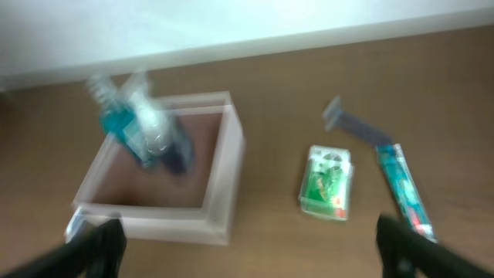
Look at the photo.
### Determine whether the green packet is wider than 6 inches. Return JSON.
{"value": false}

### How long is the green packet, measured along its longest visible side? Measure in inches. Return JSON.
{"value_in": 4}

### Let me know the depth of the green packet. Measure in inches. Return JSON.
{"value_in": 13}

